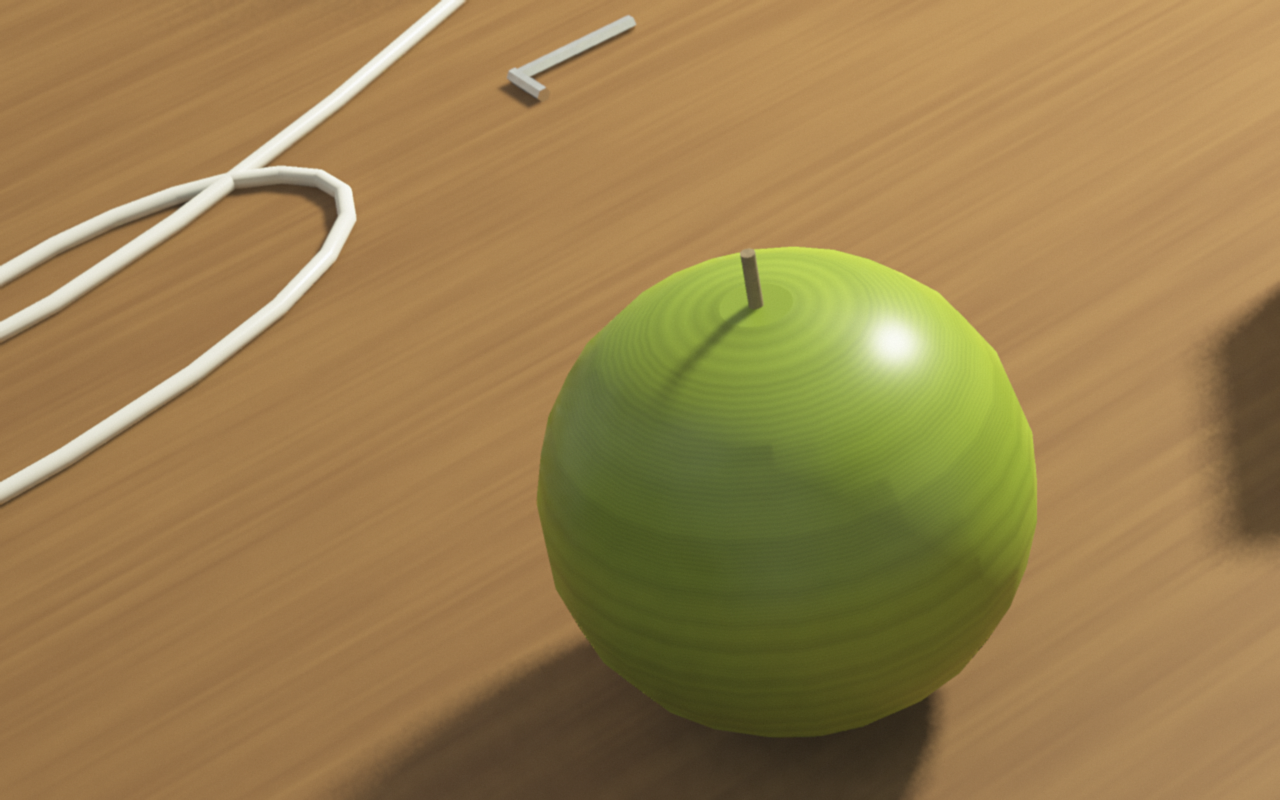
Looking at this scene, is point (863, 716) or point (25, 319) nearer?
point (863, 716)

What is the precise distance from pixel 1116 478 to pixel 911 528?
10.0 centimetres

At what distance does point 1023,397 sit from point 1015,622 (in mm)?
66

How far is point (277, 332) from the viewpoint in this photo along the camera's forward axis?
655 millimetres

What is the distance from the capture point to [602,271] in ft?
2.147

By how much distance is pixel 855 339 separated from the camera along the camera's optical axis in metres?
0.492

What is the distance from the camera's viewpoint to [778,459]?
0.481 m

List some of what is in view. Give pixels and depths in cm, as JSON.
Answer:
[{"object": "hex key", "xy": [564, 56], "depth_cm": 72.5}]

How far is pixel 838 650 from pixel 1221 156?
209 mm

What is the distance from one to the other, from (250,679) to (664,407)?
4.63 inches

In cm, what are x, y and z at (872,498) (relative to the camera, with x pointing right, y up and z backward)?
(3.6, -1.5, -48.2)

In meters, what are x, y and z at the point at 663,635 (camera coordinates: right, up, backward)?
(0.004, -0.038, -0.493)

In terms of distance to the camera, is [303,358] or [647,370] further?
[303,358]

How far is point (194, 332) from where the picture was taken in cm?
66.0

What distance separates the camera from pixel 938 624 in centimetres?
49.3

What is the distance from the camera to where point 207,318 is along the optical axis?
2.177ft

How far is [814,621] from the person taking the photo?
0.485 meters

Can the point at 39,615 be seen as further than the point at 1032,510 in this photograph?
Yes
